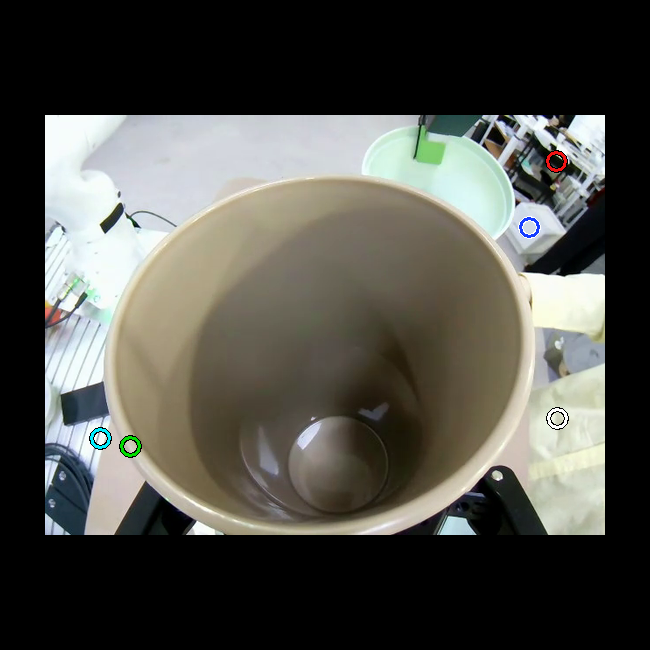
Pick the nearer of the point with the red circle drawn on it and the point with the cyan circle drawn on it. the point with the cyan circle drawn on it
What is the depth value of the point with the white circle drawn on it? 392 millimeters
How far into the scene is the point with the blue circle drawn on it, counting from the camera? 1792 millimeters
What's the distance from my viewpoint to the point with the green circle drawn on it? 67 millimeters
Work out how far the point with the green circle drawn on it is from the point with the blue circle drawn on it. 2356 millimeters
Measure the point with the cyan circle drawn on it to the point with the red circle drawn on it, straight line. 2719 millimeters
